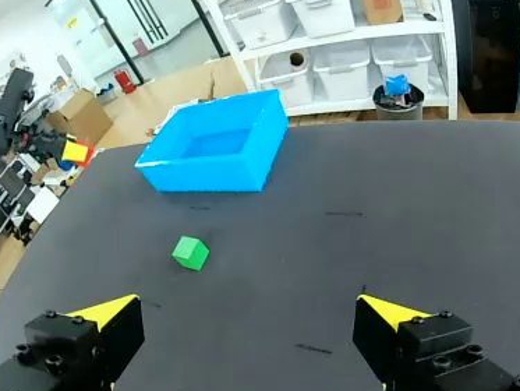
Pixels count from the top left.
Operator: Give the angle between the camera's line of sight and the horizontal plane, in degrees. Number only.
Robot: 42
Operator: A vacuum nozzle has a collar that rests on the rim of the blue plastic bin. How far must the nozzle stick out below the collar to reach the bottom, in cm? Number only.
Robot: 6.8
